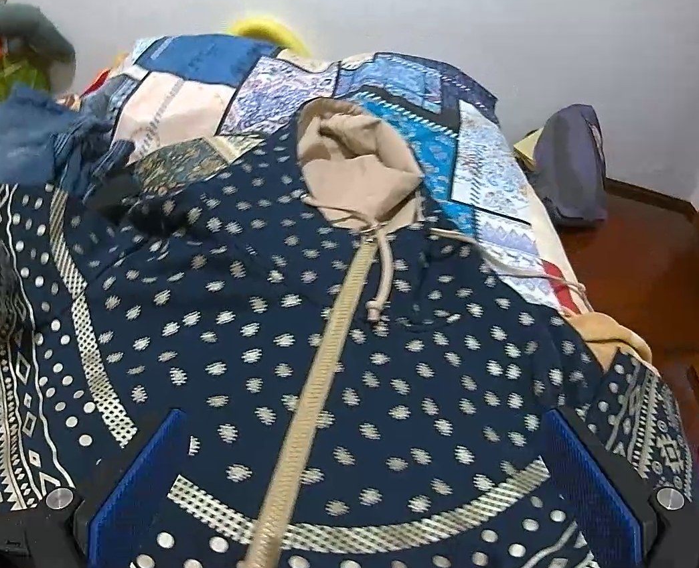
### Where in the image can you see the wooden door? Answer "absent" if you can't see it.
absent

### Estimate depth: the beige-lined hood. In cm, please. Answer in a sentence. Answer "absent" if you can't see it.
That's 44.5 centimeters.

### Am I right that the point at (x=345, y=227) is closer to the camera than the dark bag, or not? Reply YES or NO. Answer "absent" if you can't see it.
YES

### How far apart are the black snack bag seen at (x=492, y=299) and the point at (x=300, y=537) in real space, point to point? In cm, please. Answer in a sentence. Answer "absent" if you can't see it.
absent

